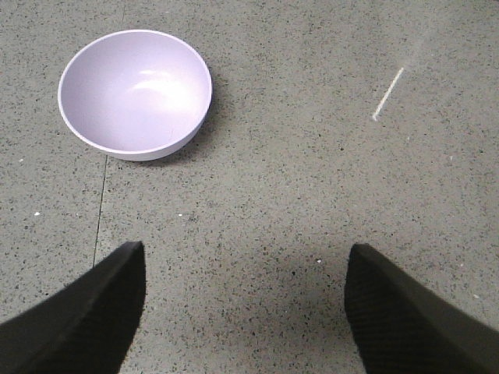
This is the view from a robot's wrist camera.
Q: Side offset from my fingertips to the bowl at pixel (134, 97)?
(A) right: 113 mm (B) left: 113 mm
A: (B)
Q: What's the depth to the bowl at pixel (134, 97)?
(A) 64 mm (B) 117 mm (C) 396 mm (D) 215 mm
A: (C)
